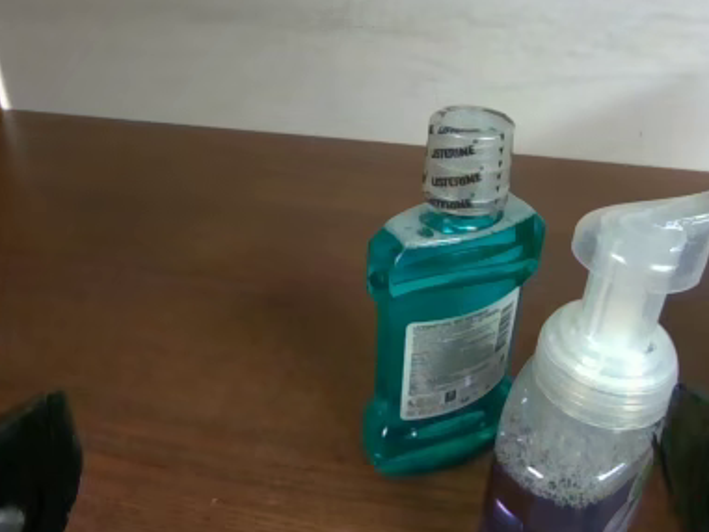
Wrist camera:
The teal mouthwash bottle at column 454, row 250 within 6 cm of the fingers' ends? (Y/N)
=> N
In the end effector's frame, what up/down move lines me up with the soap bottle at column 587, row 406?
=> The gripper's vertical error to the soap bottle at column 587, row 406, expressed in its own frame, is 5.6 cm down.
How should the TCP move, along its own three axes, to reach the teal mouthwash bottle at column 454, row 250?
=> Go 3.0 cm to the right, 4.2 cm down and 12.5 cm forward.
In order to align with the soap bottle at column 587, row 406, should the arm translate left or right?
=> Right, that's it.
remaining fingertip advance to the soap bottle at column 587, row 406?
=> The soap bottle at column 587, row 406 is 6.0 cm ahead.
